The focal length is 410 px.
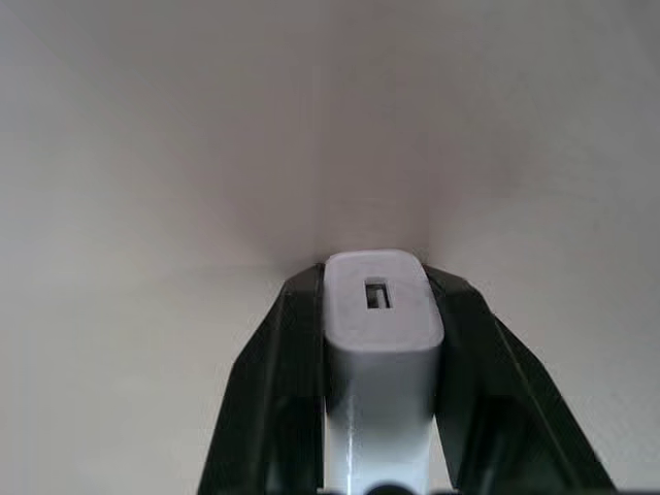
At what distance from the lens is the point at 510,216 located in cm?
9.5

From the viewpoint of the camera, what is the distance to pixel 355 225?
97 millimetres

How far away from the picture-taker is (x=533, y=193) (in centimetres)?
9.2

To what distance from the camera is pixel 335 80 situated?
0.08 m

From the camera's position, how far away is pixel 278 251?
0.10 m

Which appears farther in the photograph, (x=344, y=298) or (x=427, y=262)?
(x=427, y=262)

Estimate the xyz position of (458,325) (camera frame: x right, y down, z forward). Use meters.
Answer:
(0.022, 0.013, 0.070)

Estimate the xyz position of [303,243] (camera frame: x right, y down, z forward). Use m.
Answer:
(-0.006, -0.001, 0.099)

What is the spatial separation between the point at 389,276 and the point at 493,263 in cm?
3.2

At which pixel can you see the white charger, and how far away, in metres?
[381,310], 0.077 metres

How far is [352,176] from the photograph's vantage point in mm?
91

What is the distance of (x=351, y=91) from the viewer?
0.268ft

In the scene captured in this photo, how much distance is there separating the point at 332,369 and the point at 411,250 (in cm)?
4.0

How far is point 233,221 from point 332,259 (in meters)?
0.03

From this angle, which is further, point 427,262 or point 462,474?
point 427,262

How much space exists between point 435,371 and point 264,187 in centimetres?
5.3

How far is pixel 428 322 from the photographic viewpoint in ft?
0.24
